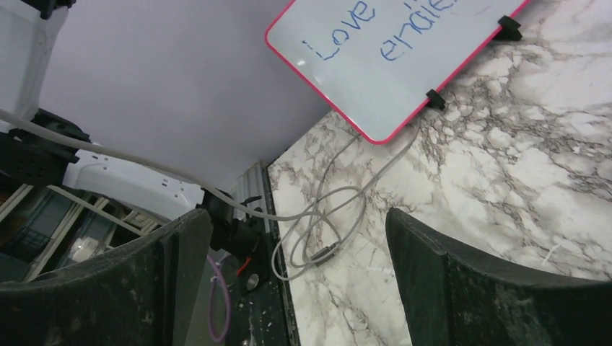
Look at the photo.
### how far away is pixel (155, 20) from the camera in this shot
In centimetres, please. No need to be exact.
64

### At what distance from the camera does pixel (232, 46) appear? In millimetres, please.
691

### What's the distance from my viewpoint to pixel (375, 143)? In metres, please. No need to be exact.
0.51

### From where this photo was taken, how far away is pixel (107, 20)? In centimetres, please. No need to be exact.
62

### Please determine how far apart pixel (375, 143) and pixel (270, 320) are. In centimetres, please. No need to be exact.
33

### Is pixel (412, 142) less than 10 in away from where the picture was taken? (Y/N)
N

